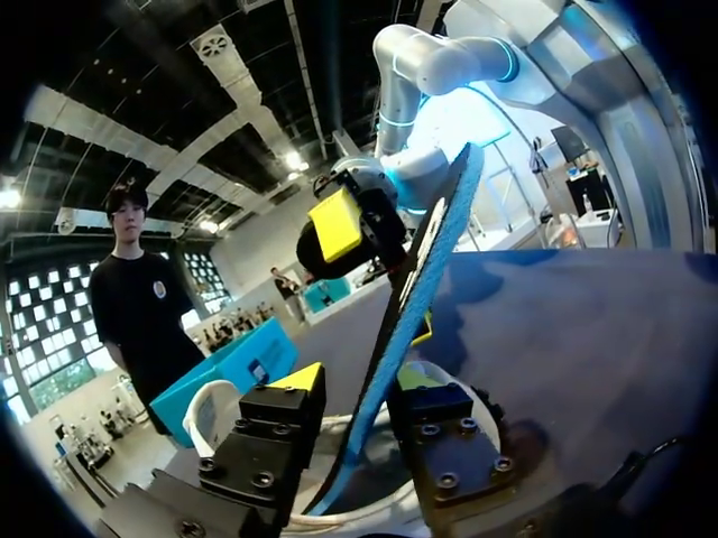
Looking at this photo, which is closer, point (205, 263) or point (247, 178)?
point (247, 178)

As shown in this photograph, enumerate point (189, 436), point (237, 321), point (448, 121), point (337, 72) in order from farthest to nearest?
point (237, 321) → point (337, 72) → point (448, 121) → point (189, 436)

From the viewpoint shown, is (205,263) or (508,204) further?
(205,263)

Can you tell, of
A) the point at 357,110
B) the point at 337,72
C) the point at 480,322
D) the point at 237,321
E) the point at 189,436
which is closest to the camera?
the point at 480,322

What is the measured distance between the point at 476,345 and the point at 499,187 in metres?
3.30

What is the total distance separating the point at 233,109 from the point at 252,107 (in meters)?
0.48

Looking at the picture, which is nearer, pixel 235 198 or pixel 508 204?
pixel 508 204

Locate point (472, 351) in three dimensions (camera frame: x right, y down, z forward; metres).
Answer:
(0.149, 0.098, 0.268)

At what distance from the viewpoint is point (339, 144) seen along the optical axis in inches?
273.44

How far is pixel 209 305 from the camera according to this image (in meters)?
7.33

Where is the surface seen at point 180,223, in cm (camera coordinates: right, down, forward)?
(-620.5, -180.2, 649.8)

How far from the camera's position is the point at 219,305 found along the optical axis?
7.57 metres

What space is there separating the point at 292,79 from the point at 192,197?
4.80 meters

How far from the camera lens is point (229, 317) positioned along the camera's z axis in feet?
24.46

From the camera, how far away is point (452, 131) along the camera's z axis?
1638 mm

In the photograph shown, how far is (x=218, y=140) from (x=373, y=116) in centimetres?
503.1

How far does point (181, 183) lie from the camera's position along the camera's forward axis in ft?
16.98

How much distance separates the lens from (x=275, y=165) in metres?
7.11

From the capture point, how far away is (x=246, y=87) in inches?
141.29

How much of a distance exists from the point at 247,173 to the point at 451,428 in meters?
8.24

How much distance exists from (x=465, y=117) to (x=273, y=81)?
15.970ft

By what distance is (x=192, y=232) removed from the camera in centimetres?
720.4

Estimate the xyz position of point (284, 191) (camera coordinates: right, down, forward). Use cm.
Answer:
(-252.1, -291.6, 762.9)
